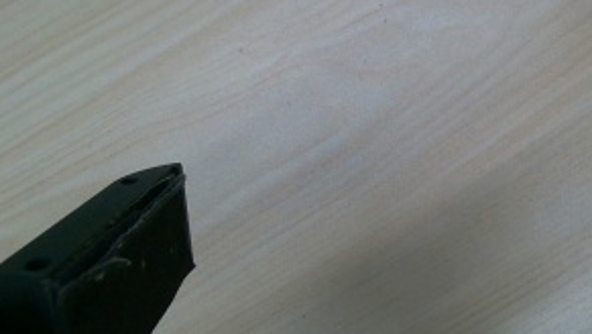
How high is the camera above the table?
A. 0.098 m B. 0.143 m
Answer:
B.
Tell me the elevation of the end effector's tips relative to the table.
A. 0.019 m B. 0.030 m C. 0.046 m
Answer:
B.
